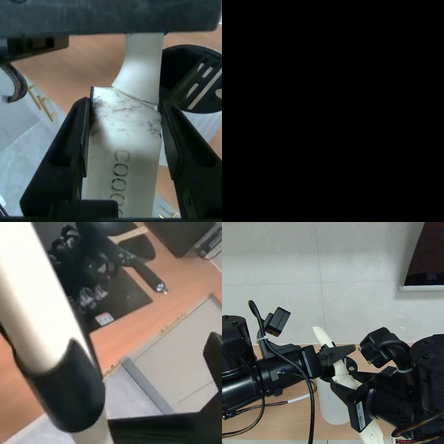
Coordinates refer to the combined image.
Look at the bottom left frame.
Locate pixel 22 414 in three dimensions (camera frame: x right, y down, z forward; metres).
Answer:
(-0.148, 0.136, 0.555)

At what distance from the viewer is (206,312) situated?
1.81 metres

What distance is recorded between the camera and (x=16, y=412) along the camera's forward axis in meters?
0.55

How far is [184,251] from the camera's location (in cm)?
180.2

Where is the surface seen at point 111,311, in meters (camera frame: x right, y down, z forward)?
(-0.002, -0.060, 0.999)

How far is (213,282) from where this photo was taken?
1876 millimetres

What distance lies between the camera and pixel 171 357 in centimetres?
205.1

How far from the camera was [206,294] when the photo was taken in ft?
5.53

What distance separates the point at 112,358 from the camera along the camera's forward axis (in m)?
0.85

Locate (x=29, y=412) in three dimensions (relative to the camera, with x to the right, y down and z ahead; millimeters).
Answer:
(-140, 136, 569)

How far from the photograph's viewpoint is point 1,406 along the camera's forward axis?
531mm

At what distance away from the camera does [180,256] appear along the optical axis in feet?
5.89
